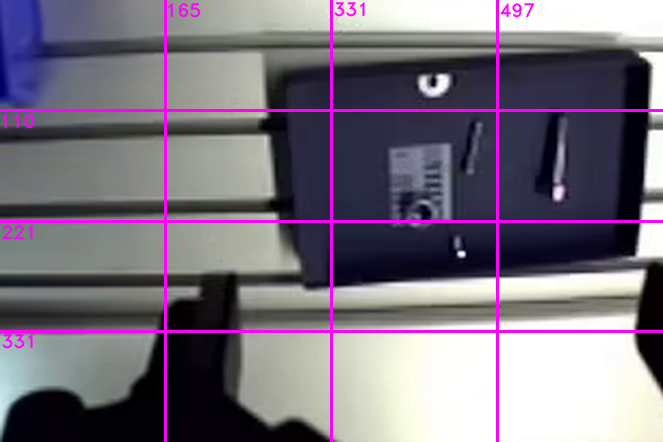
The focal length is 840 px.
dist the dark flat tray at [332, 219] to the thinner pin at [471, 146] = 9.3 cm
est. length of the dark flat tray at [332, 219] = 22.3 cm
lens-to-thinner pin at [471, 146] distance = 47.8 cm
